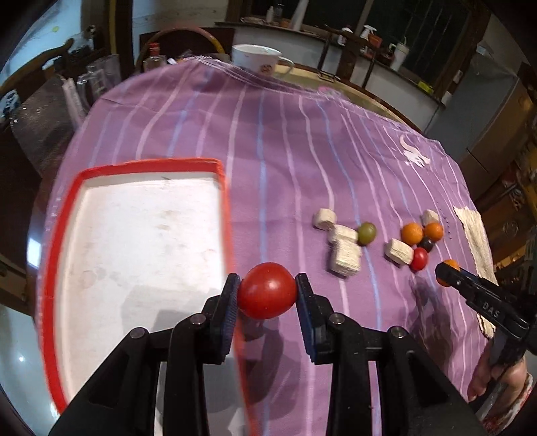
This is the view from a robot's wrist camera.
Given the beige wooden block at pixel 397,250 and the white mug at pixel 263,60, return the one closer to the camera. the beige wooden block
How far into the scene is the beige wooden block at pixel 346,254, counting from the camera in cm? approximately 19.0 centimetres
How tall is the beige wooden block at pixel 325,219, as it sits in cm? approximately 1.7 centimetres
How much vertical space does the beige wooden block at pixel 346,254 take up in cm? approximately 2.8 centimetres
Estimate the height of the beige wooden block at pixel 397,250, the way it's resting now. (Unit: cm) approximately 2.1 centimetres
